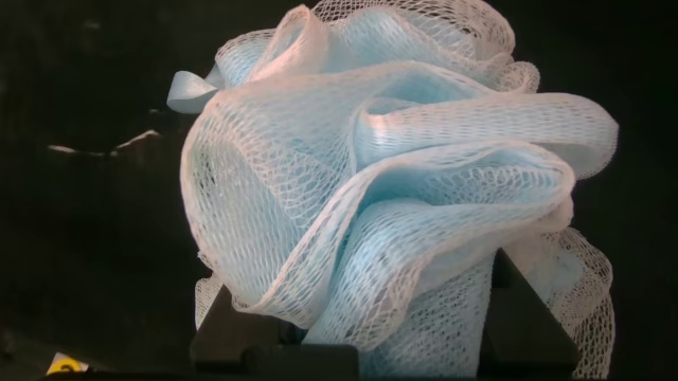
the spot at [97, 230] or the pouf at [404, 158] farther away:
the spot at [97, 230]
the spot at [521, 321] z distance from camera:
8 centimeters
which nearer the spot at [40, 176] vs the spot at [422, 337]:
the spot at [422, 337]
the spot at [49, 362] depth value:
39 centimeters
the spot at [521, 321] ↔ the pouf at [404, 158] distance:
5 centimeters
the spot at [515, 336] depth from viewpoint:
8 centimeters
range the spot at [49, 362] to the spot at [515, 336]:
51 centimeters
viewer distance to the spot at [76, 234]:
34 centimeters
